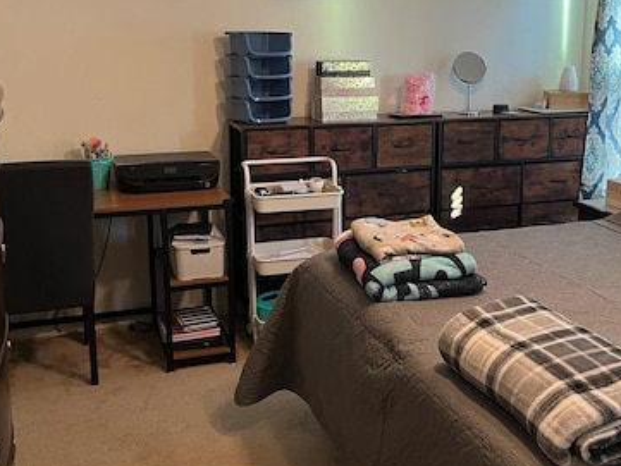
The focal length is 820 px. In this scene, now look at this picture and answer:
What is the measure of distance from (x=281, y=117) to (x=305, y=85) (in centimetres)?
31

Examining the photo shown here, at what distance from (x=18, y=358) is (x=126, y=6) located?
163 cm

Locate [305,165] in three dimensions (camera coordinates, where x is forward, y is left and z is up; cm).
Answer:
(390, 2, 32)

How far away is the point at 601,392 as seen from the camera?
150 centimetres

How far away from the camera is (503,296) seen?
236 cm

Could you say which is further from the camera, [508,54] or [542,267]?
[508,54]

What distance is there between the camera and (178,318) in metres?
3.72

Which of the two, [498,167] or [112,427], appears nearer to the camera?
[112,427]

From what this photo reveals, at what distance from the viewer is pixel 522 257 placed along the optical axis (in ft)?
8.97

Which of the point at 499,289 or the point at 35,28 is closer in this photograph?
the point at 499,289

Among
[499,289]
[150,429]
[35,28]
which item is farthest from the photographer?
[35,28]

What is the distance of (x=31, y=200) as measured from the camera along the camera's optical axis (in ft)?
10.3

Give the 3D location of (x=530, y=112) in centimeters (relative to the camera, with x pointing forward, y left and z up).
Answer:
(405, -112, 61)

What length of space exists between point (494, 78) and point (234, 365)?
2028 mm

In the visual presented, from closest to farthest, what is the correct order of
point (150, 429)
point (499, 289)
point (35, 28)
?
point (499, 289), point (150, 429), point (35, 28)

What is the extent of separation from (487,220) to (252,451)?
1.78 metres

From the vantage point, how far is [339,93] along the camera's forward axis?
382cm

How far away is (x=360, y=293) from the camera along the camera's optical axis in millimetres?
2419

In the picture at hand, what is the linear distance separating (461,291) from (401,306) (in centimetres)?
21

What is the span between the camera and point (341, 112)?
3833mm

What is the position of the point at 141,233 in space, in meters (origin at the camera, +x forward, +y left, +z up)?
(4.03, 0.80, 0.00)

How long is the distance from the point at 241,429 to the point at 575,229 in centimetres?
146

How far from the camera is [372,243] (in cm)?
250
